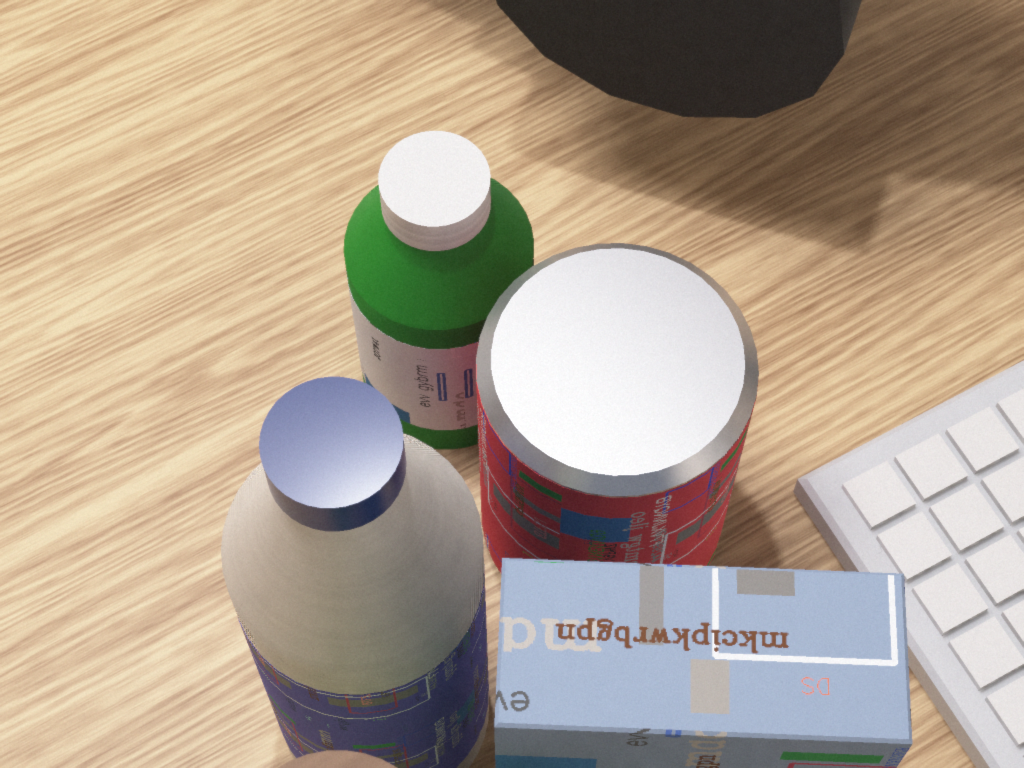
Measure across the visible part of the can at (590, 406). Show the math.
Physical size ≈ 7.2 cm
Edge pixels: (477, 410), (754, 401)
Size in pixels = √((754 − 477)² + (410 − 401)²) = 277 px
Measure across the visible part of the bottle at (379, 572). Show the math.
Physical size ≈ 6.0 cm
Edge pixels: (224, 578), (484, 569)
Size in pixels = √((484 − 224)² + (578 − 569)²) = 260 px
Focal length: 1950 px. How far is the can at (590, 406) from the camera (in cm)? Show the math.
Distance from the camera = focal length × physical size / size in pixels = 1950 × 7.2 / 277 = 50.7 cm
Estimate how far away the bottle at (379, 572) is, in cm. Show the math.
Distance from the camera = focal length × physical size / size in pixels = 1950 × 6.0 / 260 = 45.0 cm
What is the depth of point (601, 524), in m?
0.511
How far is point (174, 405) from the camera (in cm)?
62.2
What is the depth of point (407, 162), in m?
0.523
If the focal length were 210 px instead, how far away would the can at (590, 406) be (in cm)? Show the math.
Distance from the camera = focal length × physical size / size in pixels = 210 × 7.2 / 277 = 5.5 cm
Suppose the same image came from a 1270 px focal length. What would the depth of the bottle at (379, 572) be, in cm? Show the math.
Distance from the camera = focal length × physical size / size in pixels = 1270 × 6.0 / 260 = 29.3 cm
